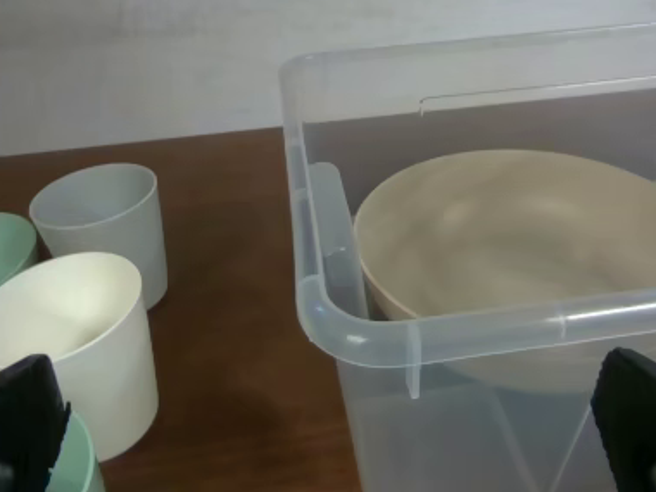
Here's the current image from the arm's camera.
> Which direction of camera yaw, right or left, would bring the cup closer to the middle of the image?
left
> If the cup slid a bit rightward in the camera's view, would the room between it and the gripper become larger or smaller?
smaller
